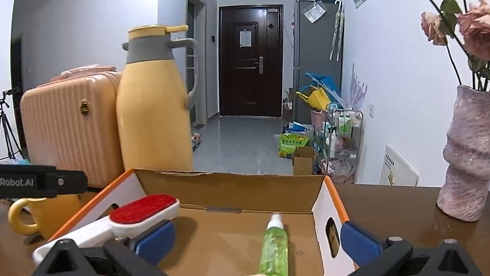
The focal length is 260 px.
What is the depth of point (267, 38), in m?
4.225
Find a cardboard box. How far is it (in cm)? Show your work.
Location: (304, 155)
Edges: (292, 161), (314, 161)
Apparent size = 314 − 292 = 22 px
True size ≈ 18.5 cm
Depth = focal length × true size ÷ apparent size = 260 × 18.5 ÷ 22 = 218.6 cm
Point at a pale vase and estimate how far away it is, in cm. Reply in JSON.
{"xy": [475, 149], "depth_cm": 31.1}
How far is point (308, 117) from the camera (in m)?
2.902
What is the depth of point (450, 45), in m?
0.662
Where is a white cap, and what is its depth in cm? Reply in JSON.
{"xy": [275, 222], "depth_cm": 35.2}
